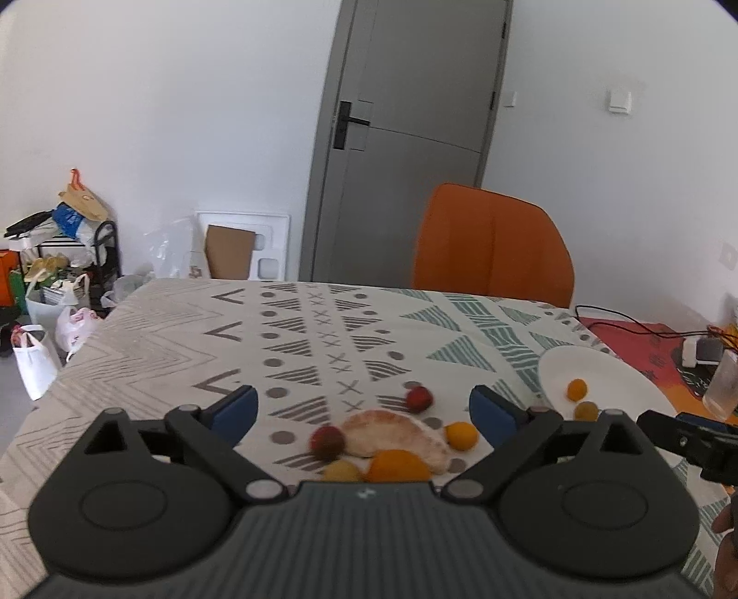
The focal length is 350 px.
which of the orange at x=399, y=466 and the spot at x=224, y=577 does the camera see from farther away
the orange at x=399, y=466
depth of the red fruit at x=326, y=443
0.218 m
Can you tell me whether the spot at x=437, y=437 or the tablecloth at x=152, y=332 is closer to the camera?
the spot at x=437, y=437
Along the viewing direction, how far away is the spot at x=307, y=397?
0.272 m
